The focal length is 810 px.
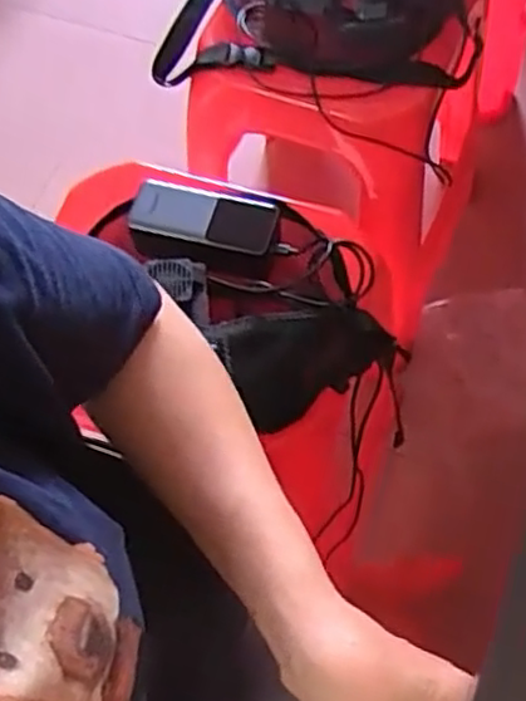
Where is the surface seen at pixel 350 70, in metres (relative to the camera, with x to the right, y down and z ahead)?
(0.094, -0.295, 0.865)

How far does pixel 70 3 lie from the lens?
5.469 ft

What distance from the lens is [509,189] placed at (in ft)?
4.954

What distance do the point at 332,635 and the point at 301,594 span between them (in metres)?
0.022

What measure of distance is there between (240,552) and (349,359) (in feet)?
1.078

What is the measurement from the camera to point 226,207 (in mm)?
742

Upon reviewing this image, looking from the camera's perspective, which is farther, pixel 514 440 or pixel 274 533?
pixel 514 440

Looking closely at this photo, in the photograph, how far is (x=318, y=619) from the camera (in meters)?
0.358

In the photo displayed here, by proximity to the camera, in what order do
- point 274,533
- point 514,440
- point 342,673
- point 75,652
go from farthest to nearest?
point 514,440, point 274,533, point 342,673, point 75,652

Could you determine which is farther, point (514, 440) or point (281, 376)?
point (514, 440)

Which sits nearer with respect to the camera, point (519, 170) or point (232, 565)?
point (232, 565)

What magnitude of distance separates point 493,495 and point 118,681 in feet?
2.828

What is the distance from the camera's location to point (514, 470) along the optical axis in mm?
1114

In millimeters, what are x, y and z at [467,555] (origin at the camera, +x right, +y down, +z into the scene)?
(276, 276, 1069)

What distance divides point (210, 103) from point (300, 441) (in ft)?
1.494

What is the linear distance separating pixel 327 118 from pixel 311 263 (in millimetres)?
233

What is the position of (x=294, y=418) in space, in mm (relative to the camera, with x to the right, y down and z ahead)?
(26, 57, 674)

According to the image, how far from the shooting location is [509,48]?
1.457 metres

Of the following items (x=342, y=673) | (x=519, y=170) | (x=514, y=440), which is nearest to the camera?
(x=342, y=673)

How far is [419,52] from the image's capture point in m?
0.838

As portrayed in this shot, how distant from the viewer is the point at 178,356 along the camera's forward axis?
17.44 inches

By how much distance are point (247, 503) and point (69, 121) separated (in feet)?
4.930

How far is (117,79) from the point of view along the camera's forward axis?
166.8 cm
